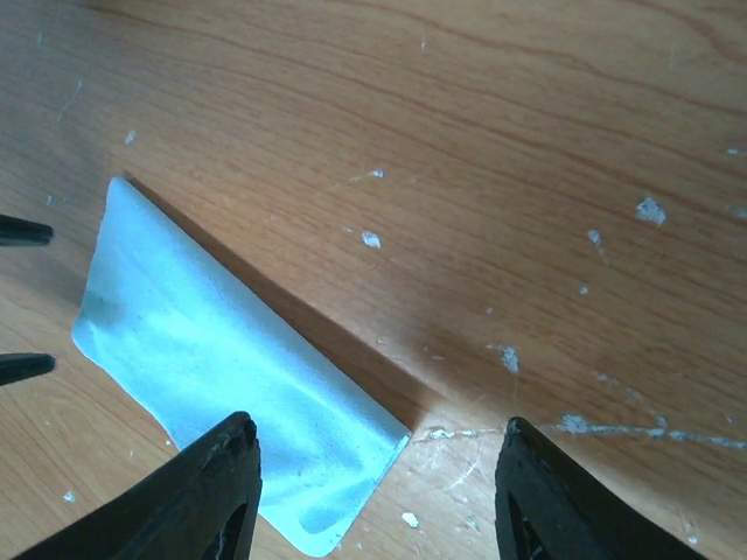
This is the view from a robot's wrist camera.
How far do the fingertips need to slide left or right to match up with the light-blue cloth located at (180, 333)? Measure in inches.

It's 2.8 in to the left.

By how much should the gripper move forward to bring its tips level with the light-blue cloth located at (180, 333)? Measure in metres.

Around 0.063 m forward.

